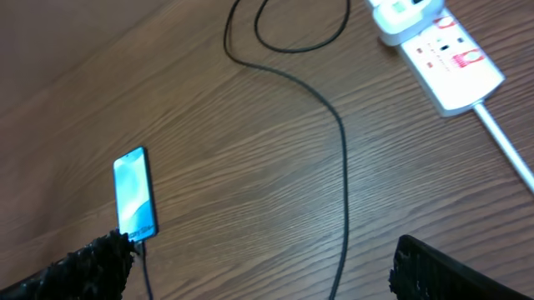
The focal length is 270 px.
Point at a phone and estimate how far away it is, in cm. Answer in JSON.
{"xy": [136, 209], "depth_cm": 44.1}
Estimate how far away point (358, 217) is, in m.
0.32
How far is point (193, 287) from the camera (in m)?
0.38
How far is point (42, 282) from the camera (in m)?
0.06
